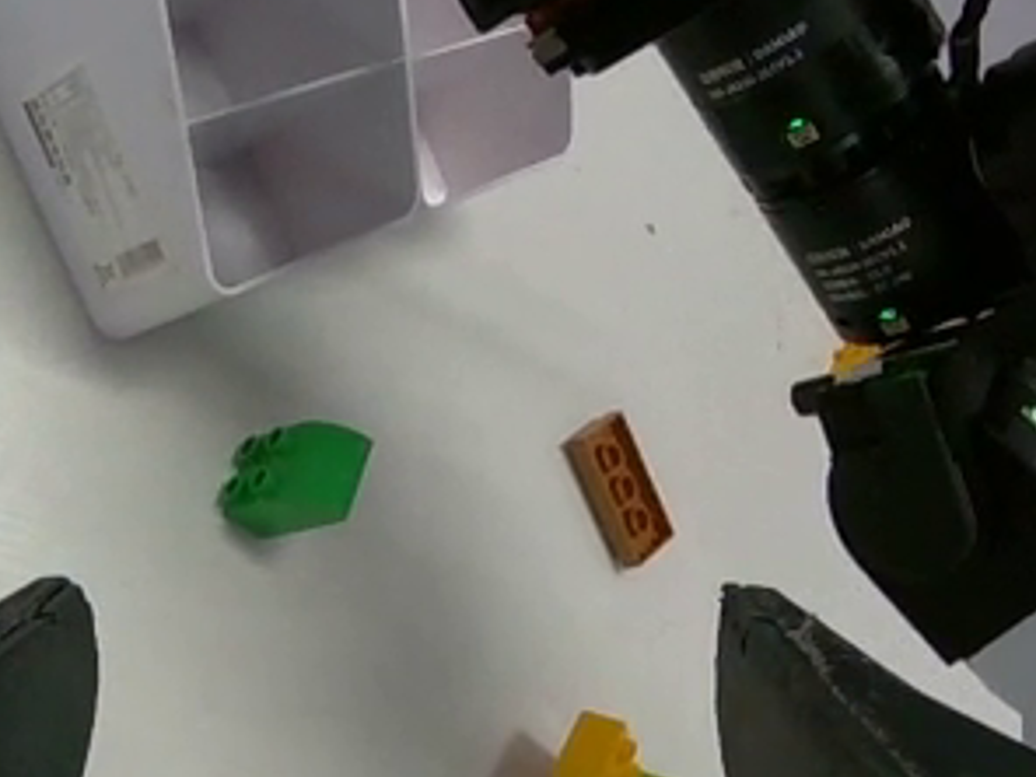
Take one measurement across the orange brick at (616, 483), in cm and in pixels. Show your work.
Real size ~ 6.7 cm
Endpoints: (590, 423), (649, 558)
Size in the image = sqrt((649 - 590)**2 + (558 - 423)**2) = 147 px
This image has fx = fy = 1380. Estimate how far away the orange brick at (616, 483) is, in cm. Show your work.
Depth = focal length * real size / size in the image = 1380 * 6.7 / 147 = 62.9 cm
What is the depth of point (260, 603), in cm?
48.2
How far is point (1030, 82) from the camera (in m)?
0.310
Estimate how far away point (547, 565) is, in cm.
58.5
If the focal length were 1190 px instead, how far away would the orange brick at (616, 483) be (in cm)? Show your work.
Depth = focal length * real size / size in the image = 1190 * 6.7 / 147 = 54.2 cm
